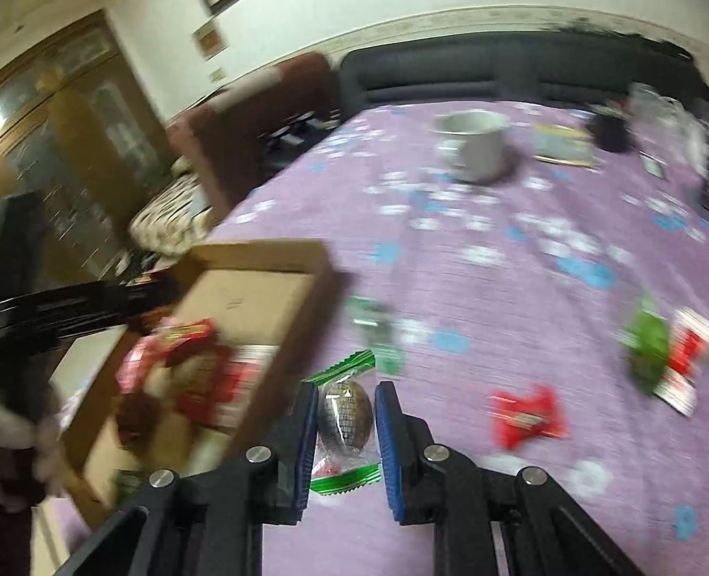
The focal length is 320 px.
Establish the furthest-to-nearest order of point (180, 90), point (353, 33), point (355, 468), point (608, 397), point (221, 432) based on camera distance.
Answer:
point (180, 90)
point (353, 33)
point (221, 432)
point (608, 397)
point (355, 468)

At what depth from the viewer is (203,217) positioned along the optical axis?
1.539 meters

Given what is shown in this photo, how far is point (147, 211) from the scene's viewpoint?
2.227m

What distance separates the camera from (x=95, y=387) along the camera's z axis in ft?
0.806

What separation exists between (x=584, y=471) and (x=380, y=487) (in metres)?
0.118

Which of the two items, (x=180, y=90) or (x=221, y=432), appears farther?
(x=180, y=90)

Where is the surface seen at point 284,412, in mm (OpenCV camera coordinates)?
(-49, 86, 209)

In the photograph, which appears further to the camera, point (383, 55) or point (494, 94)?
point (383, 55)

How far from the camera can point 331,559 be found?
13.1 centimetres

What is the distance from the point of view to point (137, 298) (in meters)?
0.182

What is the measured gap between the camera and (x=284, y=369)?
221 mm

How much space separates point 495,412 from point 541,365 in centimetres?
4.3

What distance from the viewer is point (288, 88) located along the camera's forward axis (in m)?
1.382

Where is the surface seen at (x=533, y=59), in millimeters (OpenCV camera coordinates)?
(709, -916, 890)

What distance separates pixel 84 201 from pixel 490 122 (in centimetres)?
321.9

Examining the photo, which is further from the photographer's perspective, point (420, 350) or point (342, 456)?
point (420, 350)

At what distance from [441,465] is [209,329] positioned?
26.0cm

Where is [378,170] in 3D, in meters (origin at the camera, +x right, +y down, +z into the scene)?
(0.033, -0.159, 0.415)

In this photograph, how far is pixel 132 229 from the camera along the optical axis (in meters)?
2.218

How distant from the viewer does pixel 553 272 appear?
214 mm

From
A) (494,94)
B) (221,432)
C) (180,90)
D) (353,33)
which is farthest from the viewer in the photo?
(180,90)

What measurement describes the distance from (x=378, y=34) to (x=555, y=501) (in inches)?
74.72

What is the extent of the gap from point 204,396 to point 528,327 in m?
0.233
